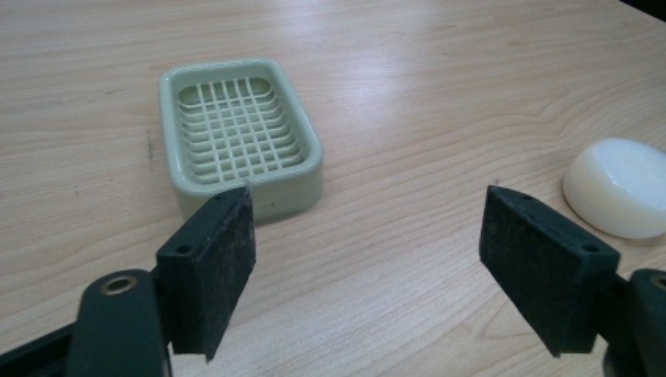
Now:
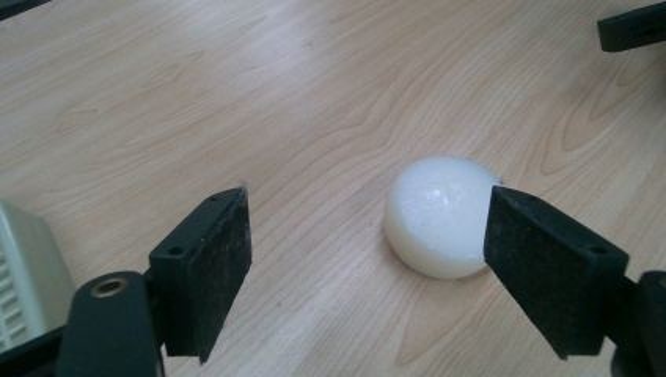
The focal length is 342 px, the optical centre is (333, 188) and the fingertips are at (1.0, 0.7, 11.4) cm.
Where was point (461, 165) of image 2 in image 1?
[650, 152]
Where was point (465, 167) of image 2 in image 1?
[654, 154]
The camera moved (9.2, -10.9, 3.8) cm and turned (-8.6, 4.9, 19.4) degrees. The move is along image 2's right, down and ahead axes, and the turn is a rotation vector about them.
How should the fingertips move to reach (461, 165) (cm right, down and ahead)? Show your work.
In image 1: (650, 152)
Lens distortion: small
With the camera's turn undone = (650, 152) rotated by (8.6, -4.9, -19.4) degrees = (577, 7)
Disparity in y = 7 − 165 = -158 px
Pixels from centre = 7 − 188 = -181 px
Depth = (focal length × move down − pixels from centre × move ahead) / disparity = (342 × (-10.9) − (-181) × 3.8) / (-158) = (-3727.8 − (-687.8)) / (-158) = -3040 / (-158) = 19.2 cm
Right of the camera = (x − centre x) × depth / focal length = (461 − 333) × 19.2 / 342 = 7.2 cm
Down from the camera = (y − centre y) × depth / focal length = (165 − 188) × 19.2 / 342 = -1.3 cm
From the fingertips = (right, down, depth) − fingertips = (7.2, -1.3, 19.2) − (1.0, 0.7, 11.4) = (6.2, -2.0, 7.8) cm
Is that point where the fingertips would close? no
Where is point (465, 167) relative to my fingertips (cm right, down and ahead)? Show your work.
In image 1: (654, 154)
Lens distortion: small
With the camera's turn undone = (654, 154) rotated by (8.6, -4.9, -19.4) degrees = (581, 7)
Disparity in y = 7 − 167 = -160 px
Pixels from centre = 7 − 188 = -181 px
Depth = (focal length × move down − pixels from centre × move ahead) / disparity = (342 × (-10.9) − (-181) × 3.8) / (-160) = (-3727.8 − (-687.8)) / (-160) = -3040 / (-160) = 19.0 cm
Right of the camera = (x − centre x) × depth / focal length = (465 − 333) × 19.0 / 342 = 7.3 cm
Down from the camera = (y − centre y) × depth / focal length = (167 − 188) × 19.0 / 342 = -1.2 cm
From the fingertips = (right, down, depth) − fingertips = (7.3, -1.2, 19.0) − (1.0, 0.7, 11.4) = (6.3, -1.9, 7.6) cm
Is that point where the fingertips would close? no
